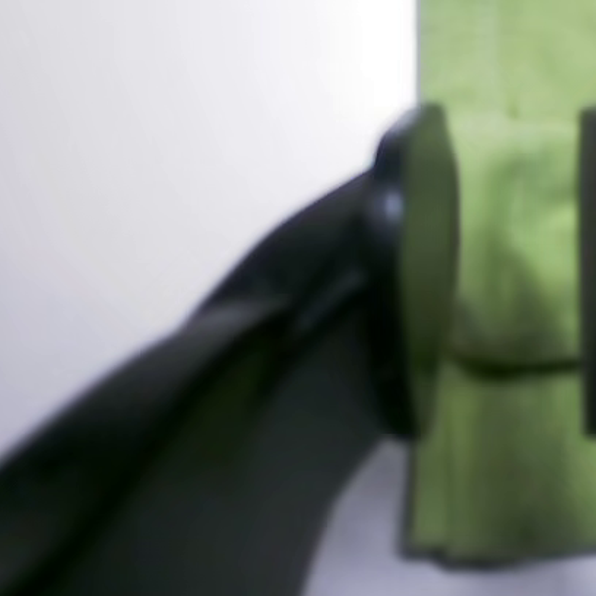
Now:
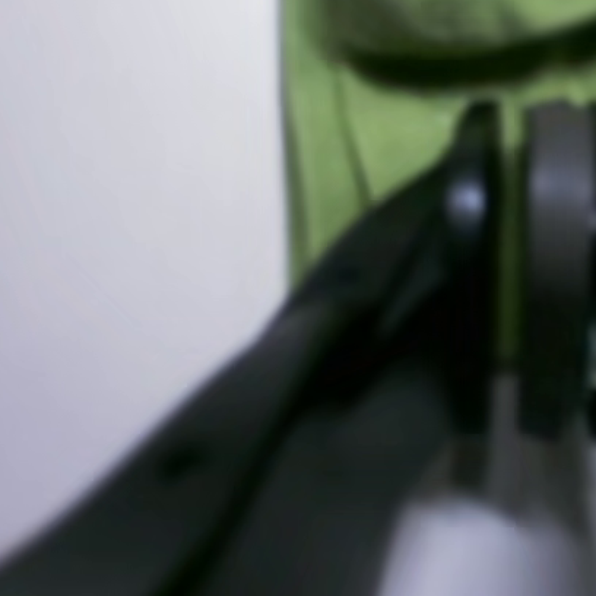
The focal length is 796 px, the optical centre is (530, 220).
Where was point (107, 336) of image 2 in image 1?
out of view
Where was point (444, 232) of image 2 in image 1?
on the gripper
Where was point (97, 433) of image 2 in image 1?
out of view
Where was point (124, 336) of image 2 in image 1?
out of view
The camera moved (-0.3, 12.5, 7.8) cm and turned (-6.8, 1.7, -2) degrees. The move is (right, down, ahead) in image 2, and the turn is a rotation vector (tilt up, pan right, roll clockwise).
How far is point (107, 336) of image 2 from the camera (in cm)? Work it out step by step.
In image 1: out of view, so can't triangulate
Depth ~ 10.3 cm
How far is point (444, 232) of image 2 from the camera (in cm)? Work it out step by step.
In image 1: it moves with the camera, so can't triangulate
Depth ~ 9.5 cm
